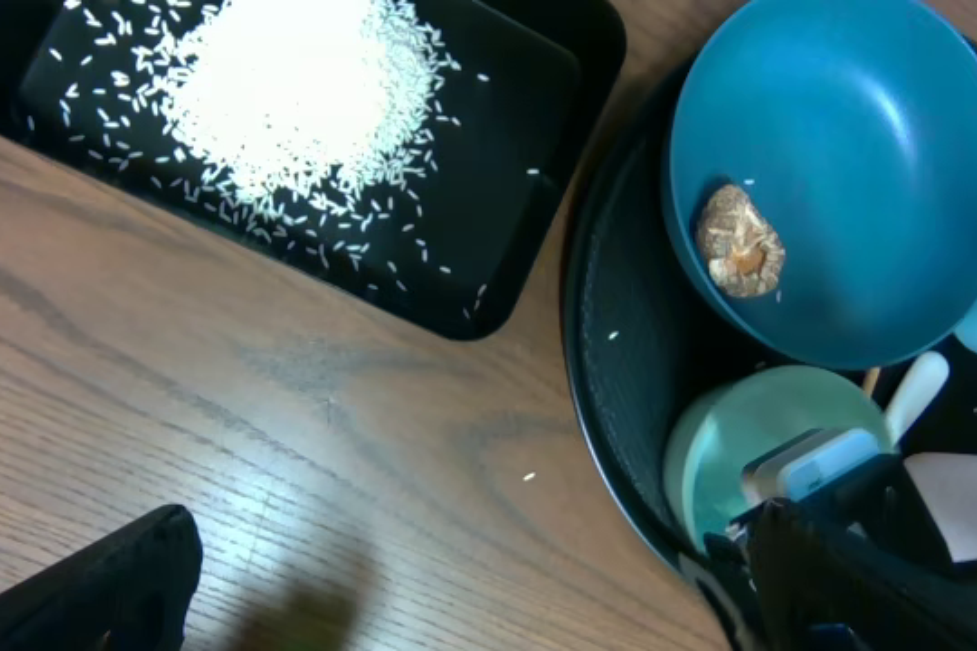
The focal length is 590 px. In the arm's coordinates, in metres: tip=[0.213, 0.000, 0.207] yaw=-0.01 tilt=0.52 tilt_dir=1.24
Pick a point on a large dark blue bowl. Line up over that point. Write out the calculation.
Large dark blue bowl: pixel (840, 109)
Where the gripper would land: (399, 402)
Gap right in the picture: about 0.254 m
Gap up in the picture: about 0.173 m
Picture right, in the arm's axes = (cos(yaw), sin(yaw)) = (cos(-0.01), sin(-0.01)) = (1.000, -0.010)
Picture up, in the arm's axes = (-sin(yaw), cos(yaw)) = (0.010, 1.000)
Move = gap right * picture right + gap up * picture up = 0.254 * (1.000, -0.010) + 0.173 * (0.010, 1.000) = (0.256, 0.170) m
Target = tip + move = (0.213, 0.000) + (0.256, 0.170) = (0.469, 0.170) m
Length of the move = sqrt(0.256^2 + 0.170^2) = 0.307 m
Lined up before moving (within 0.02 m)? 0.307 >= 0.02, so no
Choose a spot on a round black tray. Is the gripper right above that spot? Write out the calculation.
Round black tray: pixel (655, 351)
Where the gripper would land: (399, 402)
Gap right in the picture: about 0.142 m
Gap up in the picture: about 0.028 m
Picture right, in the arm's axes = (cos(yaw), sin(yaw)) = (cos(-0.01), sin(-0.01)) = (1.000, -0.010)
Picture up, in the arm's axes = (-sin(yaw), cos(yaw)) = (0.010, 1.000)
Move = gap right * picture right + gap up * picture up = 0.142 * (1.000, -0.010) + 0.028 * (0.010, 1.000) = (0.142, 0.027) m
Target = tip + move = (0.213, 0.000) + (0.142, 0.027) = (0.355, 0.027) m
Length of the move = sqrt(0.142^2 + 0.027^2) = 0.145 m
Lined up (within 0.02 m)? 0.145 >= 0.02, so no
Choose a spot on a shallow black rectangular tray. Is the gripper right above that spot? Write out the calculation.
Shallow black rectangular tray: pixel (547, 53)
Where the gripper would land: (399, 402)
Gap right in the picture: about 0.077 m
Gap up in the picture: about 0.192 m
Picture right, in the arm's axes = (cos(yaw), sin(yaw)) = (cos(-0.01), sin(-0.01)) = (1.000, -0.010)
Picture up, in the arm's axes = (-sin(yaw), cos(yaw)) = (0.010, 1.000)
Move = gap right * picture right + gap up * picture up = 0.077 * (1.000, -0.010) + 0.192 * (0.010, 1.000) = (0.079, 0.191) m
Target = tip + move = (0.213, 0.000) + (0.079, 0.191) = (0.292, 0.191) m
Length of the move = sqrt(0.079^2 + 0.191^2) = 0.207 m
Lined up (within 0.02 m)? 0.207 >= 0.02, so no
